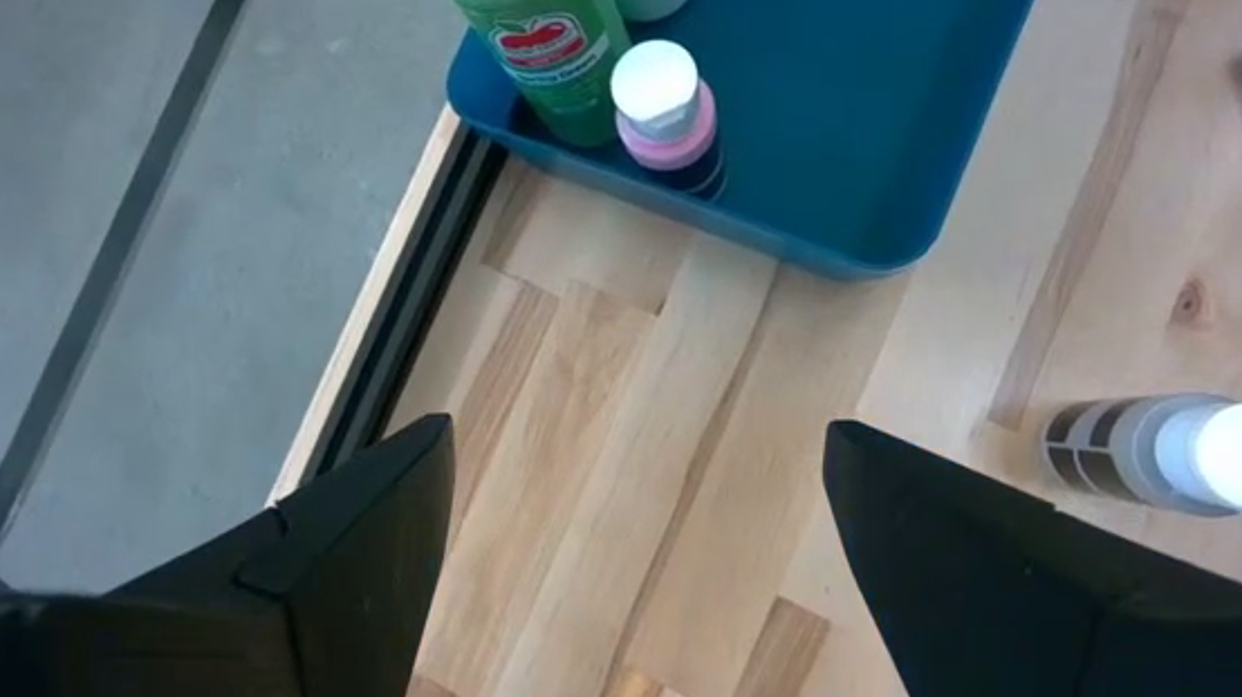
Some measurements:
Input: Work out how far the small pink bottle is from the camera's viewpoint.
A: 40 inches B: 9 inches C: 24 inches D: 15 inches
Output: B
